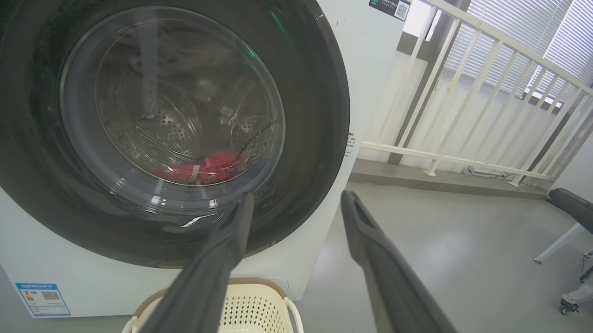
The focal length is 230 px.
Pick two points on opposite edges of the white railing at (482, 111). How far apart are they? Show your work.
Physical size ≈ 87.5 cm
Endpoints: (460, 164), (514, 39)
Size in the image = sqrt((514 - 460)^2 + (164 - 39)^2) = 136 px
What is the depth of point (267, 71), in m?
0.316
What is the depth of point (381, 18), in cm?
32.3
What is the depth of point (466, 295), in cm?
77.6
